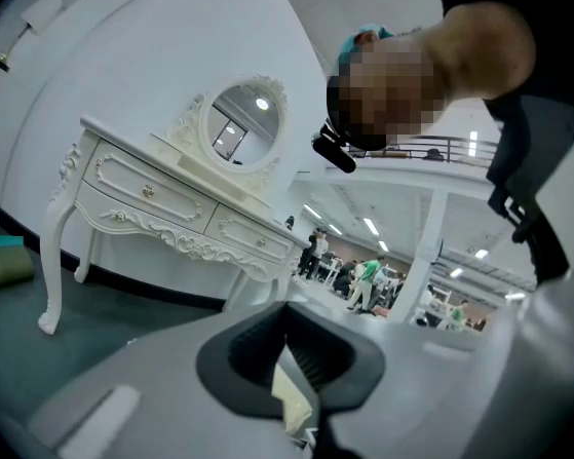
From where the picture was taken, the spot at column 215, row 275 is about 93.6 cm away.
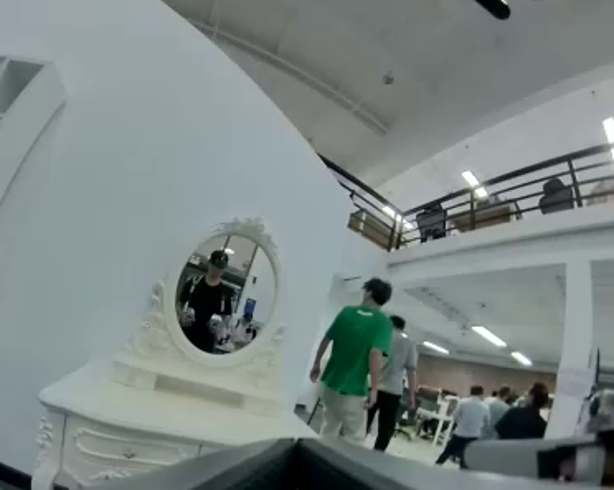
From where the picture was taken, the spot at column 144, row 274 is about 90.4 cm away.
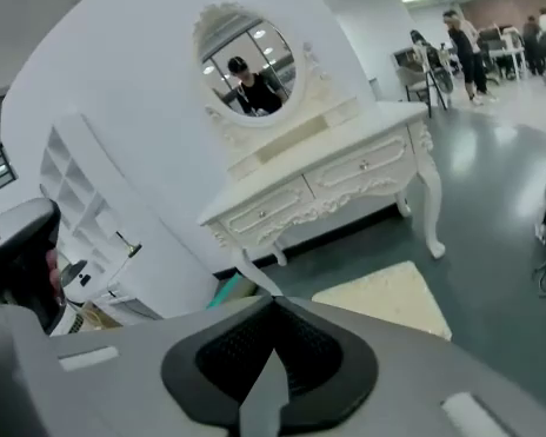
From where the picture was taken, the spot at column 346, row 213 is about 112.9 cm away.
